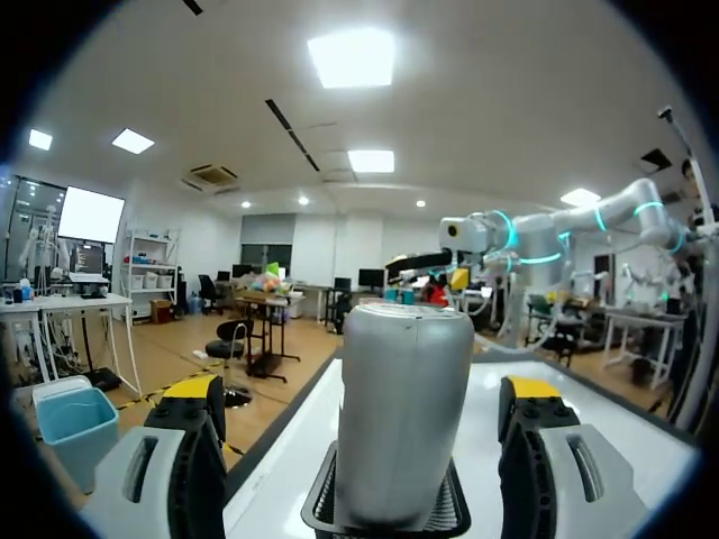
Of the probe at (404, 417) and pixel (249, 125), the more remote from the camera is pixel (249, 125).
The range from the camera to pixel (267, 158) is 288 cm.
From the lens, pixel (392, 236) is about 496 cm away.
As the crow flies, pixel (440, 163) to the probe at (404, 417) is 344 cm.
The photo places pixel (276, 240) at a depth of 506 cm.
